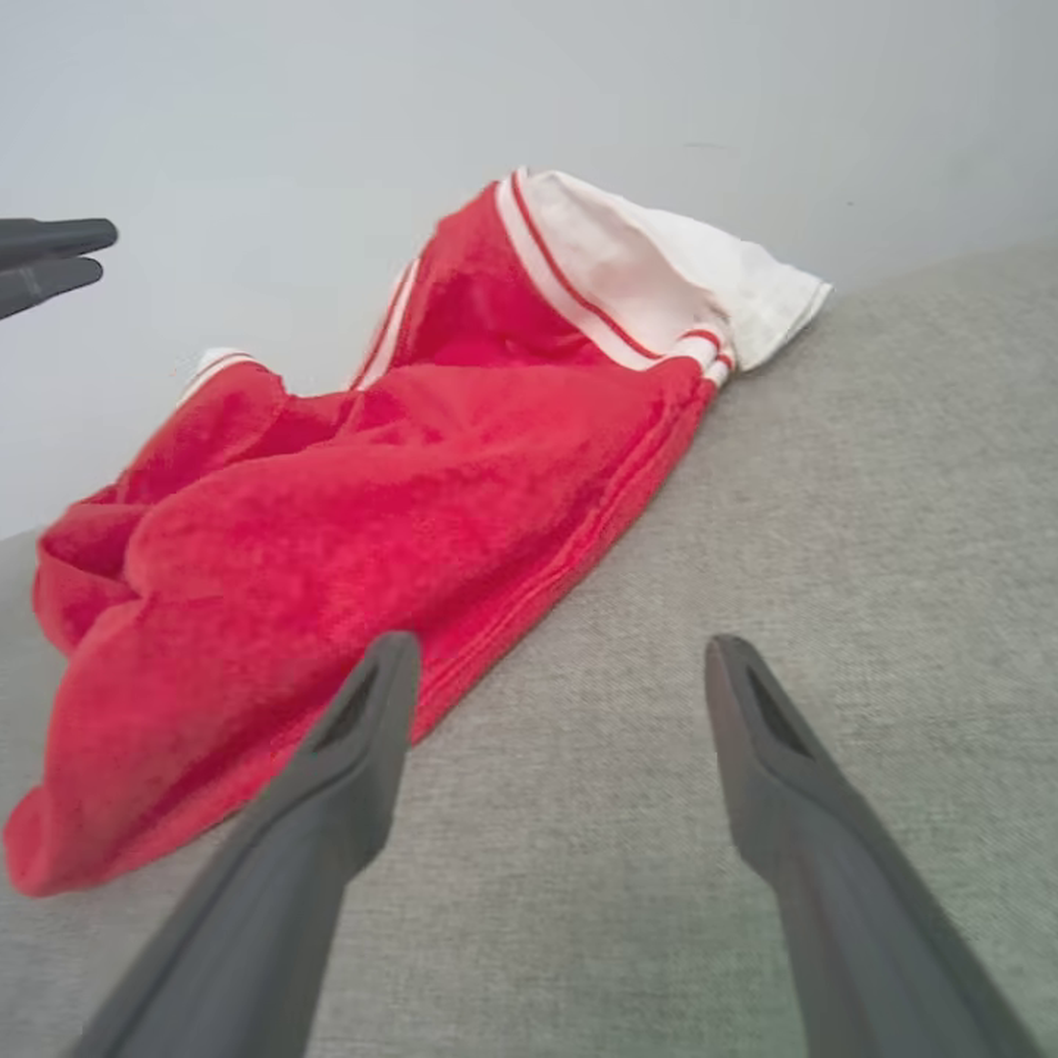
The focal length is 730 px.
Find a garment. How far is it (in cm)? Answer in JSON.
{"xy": [375, 501], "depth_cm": 21.2}
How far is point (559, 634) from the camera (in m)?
0.216
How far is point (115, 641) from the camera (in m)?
0.186
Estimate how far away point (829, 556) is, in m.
0.200
